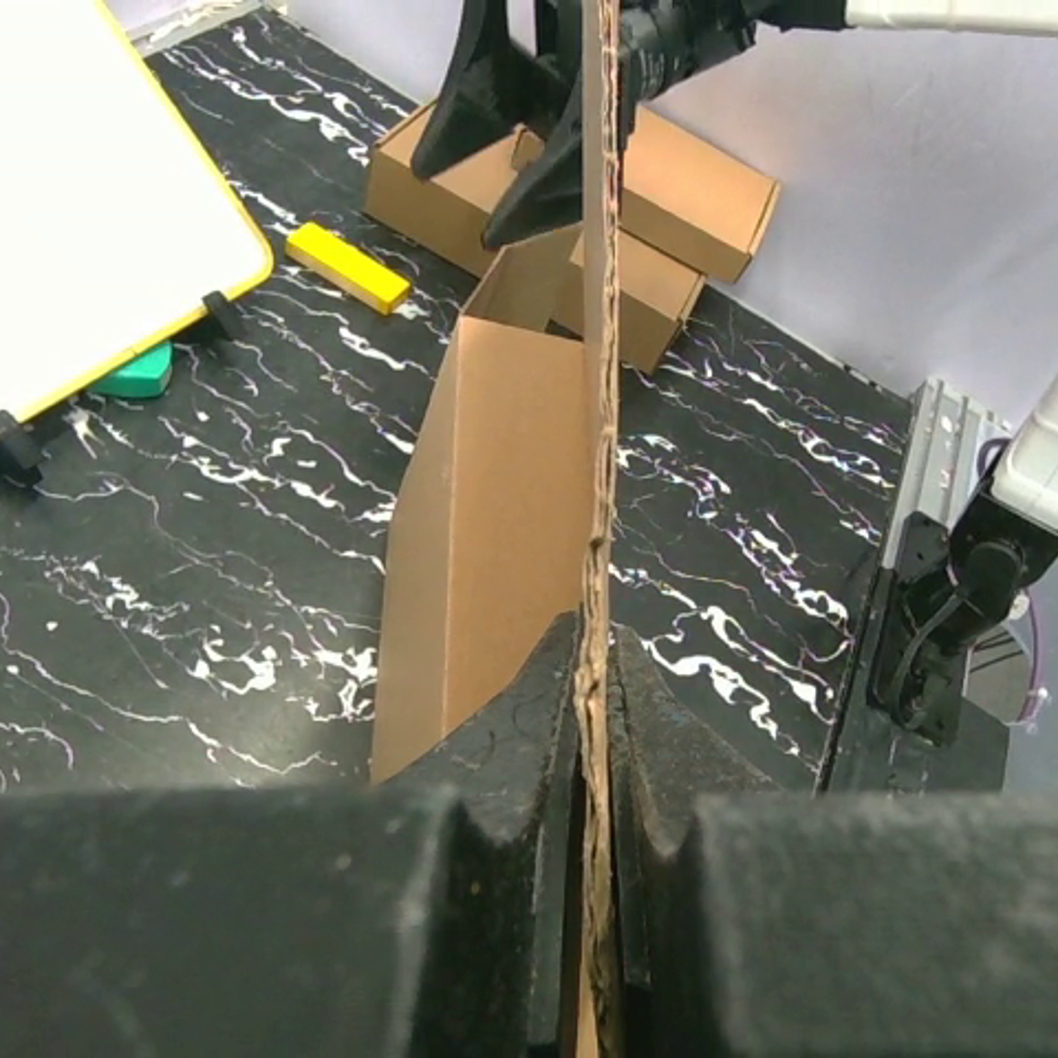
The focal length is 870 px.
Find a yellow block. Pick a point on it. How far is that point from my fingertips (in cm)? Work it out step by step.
Where the fingertips would meet: pixel (597, 644), depth: about 14.9 cm
Yellow block: pixel (318, 247), depth: about 61.8 cm
Forward = object depth - fingertip depth = 61.8 - 14.9 = 46.9 cm
Right of the fingertips: about -20.6 cm
Down from the fingertips: about -22.5 cm
Total distance = sqrt(forward^2 + right^2 + down^2) = sqrt(46.9^2 + (-20.6)^2 + (-22.5)^2) = 55.9 cm
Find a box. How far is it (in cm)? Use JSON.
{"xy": [699, 208], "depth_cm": 68.5}
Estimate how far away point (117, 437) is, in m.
0.495
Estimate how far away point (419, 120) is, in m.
0.663
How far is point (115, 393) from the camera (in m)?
0.506
